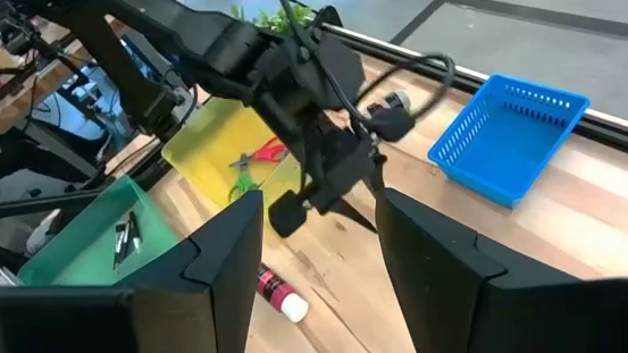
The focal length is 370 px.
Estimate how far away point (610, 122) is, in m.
0.422
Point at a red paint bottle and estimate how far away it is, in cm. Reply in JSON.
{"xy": [275, 290], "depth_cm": 45.9}
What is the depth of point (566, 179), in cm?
42.2
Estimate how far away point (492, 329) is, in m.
0.060
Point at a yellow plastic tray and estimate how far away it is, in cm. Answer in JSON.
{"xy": [224, 133], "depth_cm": 74.2}
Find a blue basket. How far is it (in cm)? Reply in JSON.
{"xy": [492, 152], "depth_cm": 47.8}
